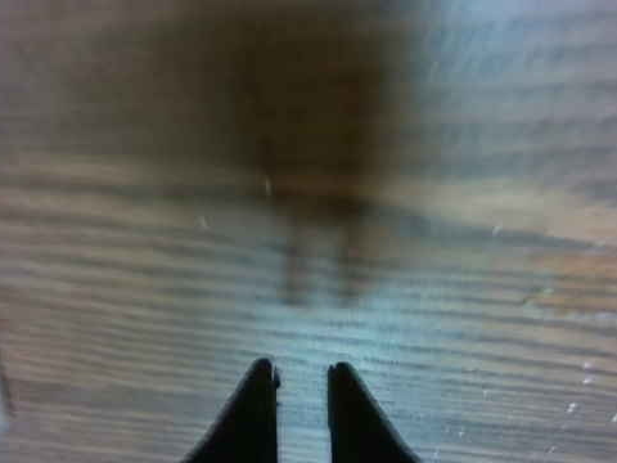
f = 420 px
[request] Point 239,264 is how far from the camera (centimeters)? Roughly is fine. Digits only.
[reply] 11
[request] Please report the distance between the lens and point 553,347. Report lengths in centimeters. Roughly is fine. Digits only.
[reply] 11
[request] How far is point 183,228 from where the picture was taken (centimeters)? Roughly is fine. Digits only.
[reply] 11
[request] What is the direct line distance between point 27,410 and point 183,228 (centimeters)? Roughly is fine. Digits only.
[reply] 9
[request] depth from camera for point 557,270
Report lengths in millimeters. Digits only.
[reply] 99
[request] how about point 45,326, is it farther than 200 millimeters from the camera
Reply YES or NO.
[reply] NO
